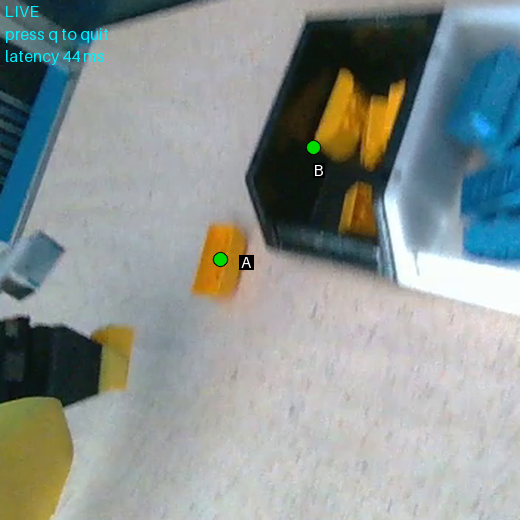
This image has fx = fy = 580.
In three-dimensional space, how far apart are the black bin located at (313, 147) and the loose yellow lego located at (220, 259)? ~12 cm
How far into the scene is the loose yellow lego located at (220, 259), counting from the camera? ~49 cm
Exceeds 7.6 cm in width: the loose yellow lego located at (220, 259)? No
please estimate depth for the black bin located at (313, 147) ~47 cm
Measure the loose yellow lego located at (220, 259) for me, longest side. ~6 cm
